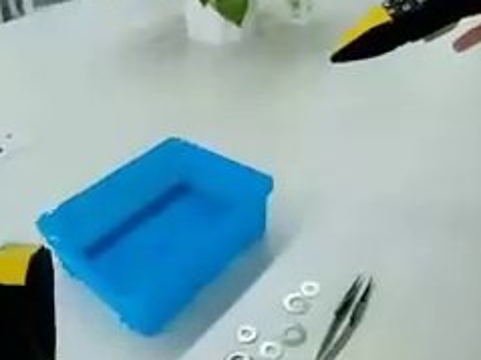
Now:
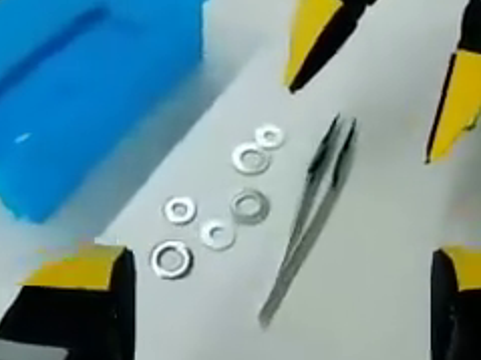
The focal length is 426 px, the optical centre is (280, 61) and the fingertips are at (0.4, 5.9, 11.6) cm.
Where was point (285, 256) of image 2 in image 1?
out of view
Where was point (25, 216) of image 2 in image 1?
[137, 330]
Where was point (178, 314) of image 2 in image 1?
out of view
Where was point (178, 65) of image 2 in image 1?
[246, 238]
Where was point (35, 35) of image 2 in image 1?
[138, 200]
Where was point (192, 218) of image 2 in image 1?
[254, 339]
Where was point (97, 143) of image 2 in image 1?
[191, 287]
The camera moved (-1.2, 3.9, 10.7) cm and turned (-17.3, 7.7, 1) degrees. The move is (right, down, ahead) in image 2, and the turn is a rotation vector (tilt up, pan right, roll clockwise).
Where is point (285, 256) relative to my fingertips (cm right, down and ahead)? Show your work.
Same point in image 1: out of view, so can't triangulate
Depth ~ 17.2 cm
Right of the camera ~ 0.2 cm
Down from the camera ~ 8.5 cm
From the fingertips = (right, down, depth) - fingertips = (0.2, 8.5, 17.2) - (0.4, 5.9, 11.6) = (-0.2, 2.6, 5.6) cm
Between the fingers? no
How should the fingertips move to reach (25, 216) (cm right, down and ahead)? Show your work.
Same point in image 1: (137, 330)
Lens distortion: too large to triangulate
Depth ~ 16.2 cm
Right of the camera ~ -11.8 cm
Down from the camera ~ 7.2 cm
From the fingertips = (right, down, depth) - fingertips = (-11.8, 7.2, 16.2) - (0.4, 5.9, 11.6) = (-12.2, 1.3, 4.6) cm
Between the fingers? no
